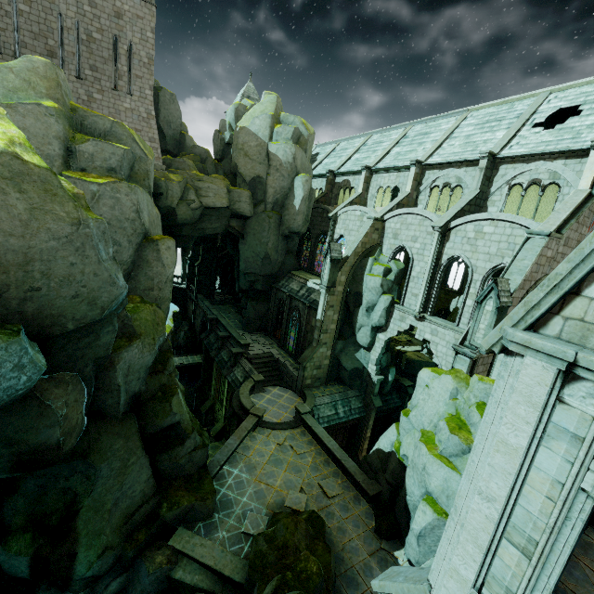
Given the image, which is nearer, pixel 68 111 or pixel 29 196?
pixel 29 196

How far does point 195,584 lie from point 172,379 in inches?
330

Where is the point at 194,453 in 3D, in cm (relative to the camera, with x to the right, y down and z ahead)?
(-516, 787, 1494)

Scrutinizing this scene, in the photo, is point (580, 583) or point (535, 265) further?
point (535, 265)

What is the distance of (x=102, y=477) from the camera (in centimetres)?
1162

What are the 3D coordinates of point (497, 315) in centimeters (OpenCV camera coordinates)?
(882, 80, 1309)

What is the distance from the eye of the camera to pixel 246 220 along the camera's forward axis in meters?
29.6

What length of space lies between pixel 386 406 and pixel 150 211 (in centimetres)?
2464

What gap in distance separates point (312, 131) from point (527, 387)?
31.5 m

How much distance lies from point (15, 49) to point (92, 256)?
2267 cm

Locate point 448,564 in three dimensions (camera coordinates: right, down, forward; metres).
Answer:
(2.71, 4.78, 5.30)

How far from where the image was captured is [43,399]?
8.76m

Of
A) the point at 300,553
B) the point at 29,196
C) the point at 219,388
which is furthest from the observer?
the point at 219,388

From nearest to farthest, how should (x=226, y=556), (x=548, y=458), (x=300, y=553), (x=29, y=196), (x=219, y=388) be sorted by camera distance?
1. (x=548, y=458)
2. (x=29, y=196)
3. (x=300, y=553)
4. (x=226, y=556)
5. (x=219, y=388)

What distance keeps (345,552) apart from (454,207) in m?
20.9

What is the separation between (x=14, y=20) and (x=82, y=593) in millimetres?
31698

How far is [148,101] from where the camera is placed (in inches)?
939

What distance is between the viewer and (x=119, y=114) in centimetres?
2291

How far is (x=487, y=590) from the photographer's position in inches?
190

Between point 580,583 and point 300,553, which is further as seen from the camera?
point 300,553

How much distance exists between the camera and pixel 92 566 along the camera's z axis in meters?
11.0

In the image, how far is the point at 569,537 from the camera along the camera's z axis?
13.5ft

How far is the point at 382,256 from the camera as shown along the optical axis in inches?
960
